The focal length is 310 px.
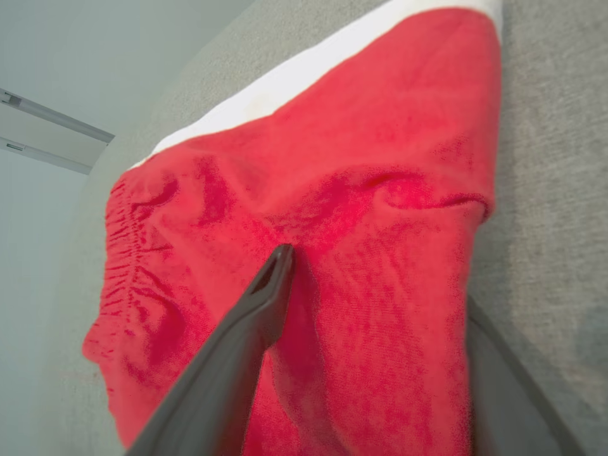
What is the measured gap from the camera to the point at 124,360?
13.8 cm

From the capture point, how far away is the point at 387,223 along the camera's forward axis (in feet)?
0.297

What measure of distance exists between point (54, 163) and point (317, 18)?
96.3cm

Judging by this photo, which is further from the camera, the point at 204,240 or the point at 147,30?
the point at 147,30

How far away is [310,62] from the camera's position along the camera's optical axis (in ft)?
0.480

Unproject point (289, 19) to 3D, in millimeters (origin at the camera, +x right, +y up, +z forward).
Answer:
(-9, 131, 196)

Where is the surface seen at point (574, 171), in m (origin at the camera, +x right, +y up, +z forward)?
(0.072, 0.015, 0.074)

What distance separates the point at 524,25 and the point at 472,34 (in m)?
0.022

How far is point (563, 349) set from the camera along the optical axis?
0.226ft

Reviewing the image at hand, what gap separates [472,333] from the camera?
71 millimetres

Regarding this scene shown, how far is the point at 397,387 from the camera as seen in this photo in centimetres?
8.1

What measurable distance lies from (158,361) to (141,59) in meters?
0.781

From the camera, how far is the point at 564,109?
0.259 ft

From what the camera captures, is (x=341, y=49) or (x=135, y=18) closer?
(x=341, y=49)

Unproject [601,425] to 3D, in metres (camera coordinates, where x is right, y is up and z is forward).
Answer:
(0.068, -0.046, 0.062)

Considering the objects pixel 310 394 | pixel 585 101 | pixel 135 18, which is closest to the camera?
pixel 585 101

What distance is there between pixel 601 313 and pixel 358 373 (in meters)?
0.065

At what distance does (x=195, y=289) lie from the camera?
13.8cm

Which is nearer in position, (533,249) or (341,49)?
(533,249)

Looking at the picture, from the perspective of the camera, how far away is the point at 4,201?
77.1 cm

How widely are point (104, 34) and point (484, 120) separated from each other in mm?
819

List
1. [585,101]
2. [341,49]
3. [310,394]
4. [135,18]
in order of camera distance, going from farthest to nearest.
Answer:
[135,18] > [341,49] > [310,394] > [585,101]

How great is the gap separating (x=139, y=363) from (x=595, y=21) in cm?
19.9
